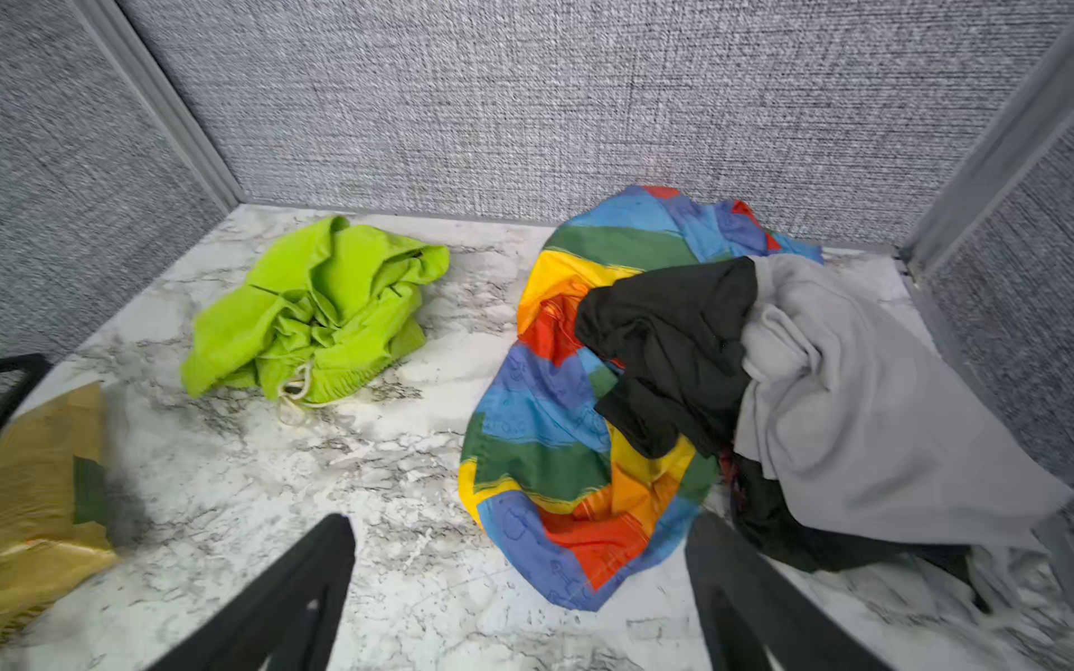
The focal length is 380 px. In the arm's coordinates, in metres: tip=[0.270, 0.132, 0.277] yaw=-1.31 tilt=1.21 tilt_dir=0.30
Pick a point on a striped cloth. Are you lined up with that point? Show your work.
Striped cloth: pixel (552, 417)
Spot straight below the gripper: (553, 637)
Offset right in the picture ≈ 0.010 m
Offset up in the picture ≈ 0.160 m
Picture right, in the arm's axes = (cos(yaw), sin(yaw)) = (cos(-1.31), sin(-1.31)) = (0.258, -0.966)
Picture up, in the arm's axes = (-sin(yaw), cos(yaw)) = (0.966, 0.258)
Move = offset right * picture right + offset up * picture up = 0.010 * (0.258, -0.966) + 0.160 * (0.966, 0.258) = (0.157, 0.032) m
Goal = tip + move = (0.270, 0.132) + (0.157, 0.032) = (0.427, 0.164) m
Distance to move = sqrt(0.157^2 + 0.032^2) = 0.160 m
Lined up (within 0.02 m)? 0.160 >= 0.02, so no
